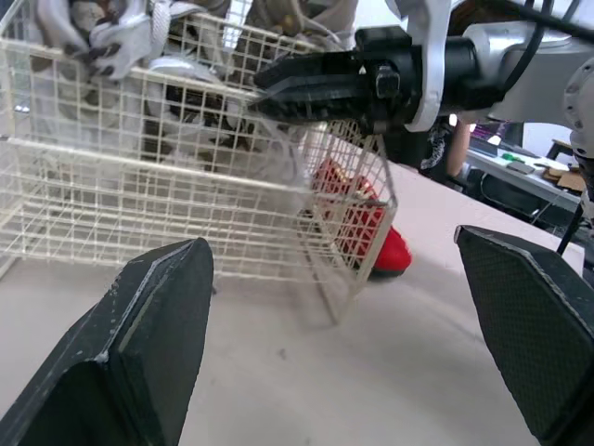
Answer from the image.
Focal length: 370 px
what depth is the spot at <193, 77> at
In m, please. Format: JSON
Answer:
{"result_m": 0.247}
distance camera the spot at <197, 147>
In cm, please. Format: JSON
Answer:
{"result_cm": 27.4}
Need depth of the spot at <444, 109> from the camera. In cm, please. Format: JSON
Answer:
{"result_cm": 24.3}
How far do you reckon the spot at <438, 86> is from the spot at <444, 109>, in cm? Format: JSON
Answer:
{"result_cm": 2.6}
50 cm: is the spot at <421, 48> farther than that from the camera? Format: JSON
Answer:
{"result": false}
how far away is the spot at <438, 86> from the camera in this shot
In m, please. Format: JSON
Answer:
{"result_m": 0.220}
